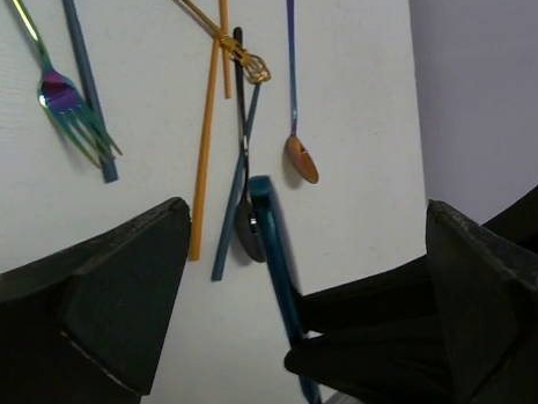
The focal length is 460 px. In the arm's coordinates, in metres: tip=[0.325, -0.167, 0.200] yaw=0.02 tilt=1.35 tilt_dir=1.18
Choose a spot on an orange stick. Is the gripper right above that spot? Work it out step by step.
Orange stick: at (200, 185)
Going straight down, the gripper lands at: (11, 227)
Offset right in the image ≈ 0.130 m
Offset up in the image ≈ 0.040 m
Image right, in the arm's axes = (cos(yaw), sin(yaw)) = (cos(0.02), sin(0.02)) = (1.000, 0.020)
Image up, in the arm's axes = (-sin(yaw), cos(yaw)) = (-0.020, 1.000)
Move = offset right * image right + offset up * image up = 0.130 * (1.000, 0.020) + 0.040 * (-0.020, 1.000) = (0.129, 0.043) m
New position = tip + move = (0.325, -0.167) + (0.129, 0.043) = (0.454, -0.124) m
Distance to move = sqrt(0.129^2 + 0.043^2) = 0.136 m
Lined up (within 0.02 m)? 0.136 >= 0.02, so no
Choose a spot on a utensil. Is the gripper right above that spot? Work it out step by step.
Utensil: at (59, 96)
Going straight down, the gripper lands at: (11, 227)
Offset right in the image ≈ 0.013 m
Offset up in the image ≈ 0.077 m
Image right, in the arm's axes = (cos(yaw), sin(yaw)) = (cos(0.02), sin(0.02)) = (1.000, 0.020)
Image up, in the arm's axes = (-sin(yaw), cos(yaw)) = (-0.020, 1.000)
Move = offset right * image right + offset up * image up = 0.013 * (1.000, 0.020) + 0.077 * (-0.020, 1.000) = (0.011, 0.077) m
New position = tip + move = (0.325, -0.167) + (0.011, 0.077) = (0.336, -0.090) m
Distance to move = sqrt(0.011^2 + 0.077^2) = 0.078 m
Lined up (within 0.02 m)? 0.078 >= 0.02, so no
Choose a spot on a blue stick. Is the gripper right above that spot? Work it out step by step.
Blue stick: at (72, 20)
Going straight down, the gripper lands at: (11, 227)
Offset right in the image ≈ 0.013 m
Offset up in the image ≈ 0.126 m
Image right, in the arm's axes = (cos(yaw), sin(yaw)) = (cos(0.02), sin(0.02)) = (1.000, 0.020)
Image up, in the arm's axes = (-sin(yaw), cos(yaw)) = (-0.020, 1.000)
Move = offset right * image right + offset up * image up = 0.013 * (1.000, 0.020) + 0.126 * (-0.020, 1.000) = (0.010, 0.126) m
New position = tip + move = (0.325, -0.167) + (0.010, 0.126) = (0.335, -0.041) m
Distance to move = sqrt(0.010^2 + 0.126^2) = 0.126 m
Lined up (within 0.02 m)? 0.126 >= 0.02, so no
